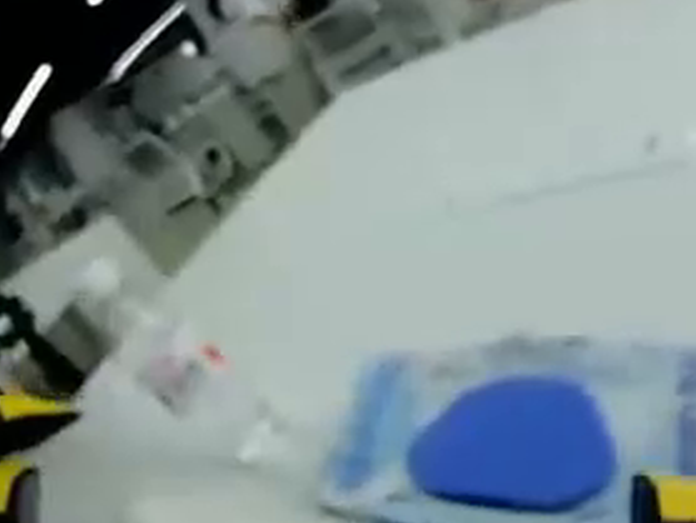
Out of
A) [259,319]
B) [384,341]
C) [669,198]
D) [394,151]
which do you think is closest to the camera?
[669,198]

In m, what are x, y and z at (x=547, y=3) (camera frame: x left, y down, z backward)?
(-0.969, -1.228, -2.207)

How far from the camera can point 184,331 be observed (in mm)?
337

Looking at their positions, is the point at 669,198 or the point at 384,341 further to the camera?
the point at 384,341

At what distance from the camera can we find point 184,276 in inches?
31.71

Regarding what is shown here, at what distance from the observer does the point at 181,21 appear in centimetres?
464.8

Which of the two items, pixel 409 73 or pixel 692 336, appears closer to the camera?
pixel 692 336

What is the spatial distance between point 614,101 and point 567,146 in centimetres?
8.3

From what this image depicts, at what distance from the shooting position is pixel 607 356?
0.810 ft

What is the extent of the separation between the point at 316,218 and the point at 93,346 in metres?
1.70

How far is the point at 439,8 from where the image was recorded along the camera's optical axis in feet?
7.16

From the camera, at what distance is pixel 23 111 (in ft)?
14.75

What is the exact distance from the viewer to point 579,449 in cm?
21.9

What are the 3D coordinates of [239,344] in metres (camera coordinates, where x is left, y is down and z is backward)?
(0.110, 0.084, -0.527)

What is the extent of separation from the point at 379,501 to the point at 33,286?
2.27 meters

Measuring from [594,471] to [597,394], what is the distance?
0.04m

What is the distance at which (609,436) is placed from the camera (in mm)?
214

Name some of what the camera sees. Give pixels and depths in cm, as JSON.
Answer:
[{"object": "bottle", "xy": [168, 374], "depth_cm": 32.5}]
